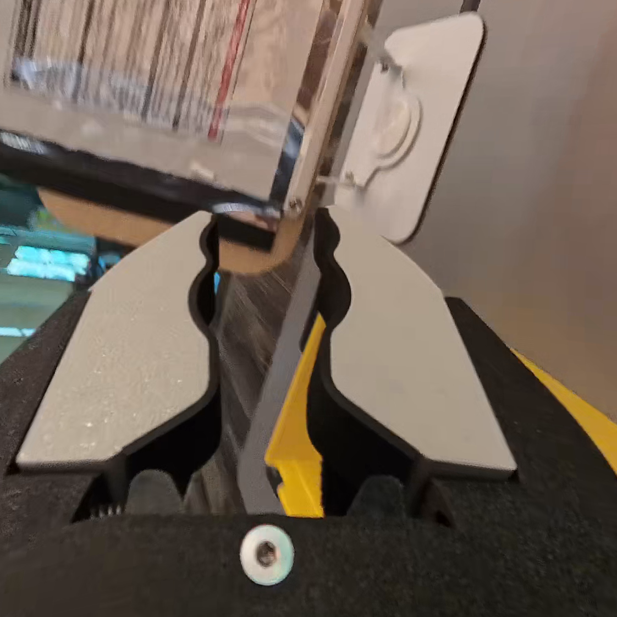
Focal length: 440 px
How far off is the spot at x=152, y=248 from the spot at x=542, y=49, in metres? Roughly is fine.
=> 0.37 metres
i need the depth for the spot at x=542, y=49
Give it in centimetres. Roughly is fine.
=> 33 centimetres
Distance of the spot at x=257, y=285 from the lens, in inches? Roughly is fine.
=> 105 inches
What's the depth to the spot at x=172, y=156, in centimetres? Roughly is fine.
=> 35 centimetres
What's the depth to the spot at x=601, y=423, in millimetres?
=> 278 millimetres
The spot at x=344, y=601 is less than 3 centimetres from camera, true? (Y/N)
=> N
